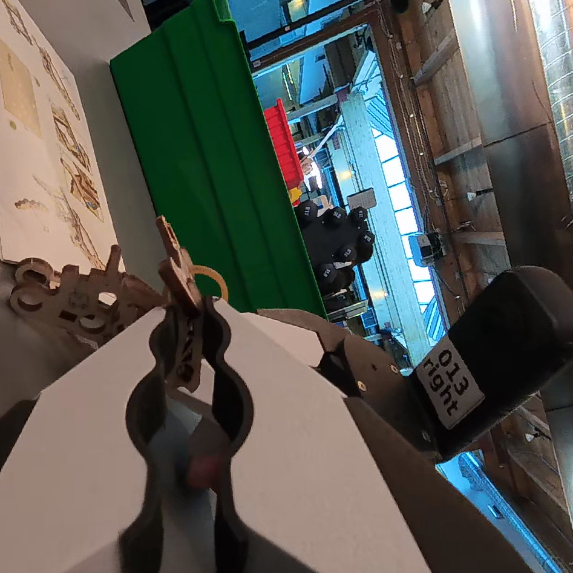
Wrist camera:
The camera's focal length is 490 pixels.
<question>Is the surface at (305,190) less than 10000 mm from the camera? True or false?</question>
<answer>True</answer>
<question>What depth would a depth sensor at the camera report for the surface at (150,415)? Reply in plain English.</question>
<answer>The surface at (150,415) sits about 100 mm away.</answer>
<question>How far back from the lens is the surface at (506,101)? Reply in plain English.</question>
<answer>The camera is 4369 mm from the surface at (506,101).</answer>
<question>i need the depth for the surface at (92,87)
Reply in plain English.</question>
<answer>Around 338 mm.</answer>
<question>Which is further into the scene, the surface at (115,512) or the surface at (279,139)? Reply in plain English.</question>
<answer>the surface at (279,139)</answer>
